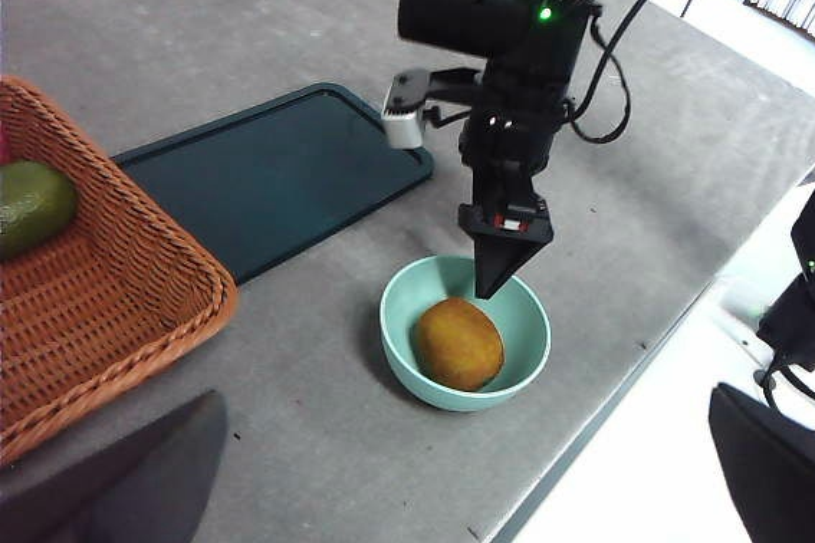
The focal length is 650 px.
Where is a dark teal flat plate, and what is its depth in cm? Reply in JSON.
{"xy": [275, 167], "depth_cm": 57.8}
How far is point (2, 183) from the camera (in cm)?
42.1
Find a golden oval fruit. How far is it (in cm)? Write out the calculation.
Position in the image: (457, 344)
Opposite edges: (428, 308), (485, 383)
Apparent span = √((485 - 428)² + (383 - 308)²) = 94 px
Actual span ≈ 6.8 cm
Distance = focal length · actual span / apparent span = 650 · 6.8 / 94 = 47.0 cm
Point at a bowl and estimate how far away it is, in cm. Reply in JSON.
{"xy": [396, 335], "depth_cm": 46.7}
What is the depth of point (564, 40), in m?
0.376
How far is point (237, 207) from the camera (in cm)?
53.5
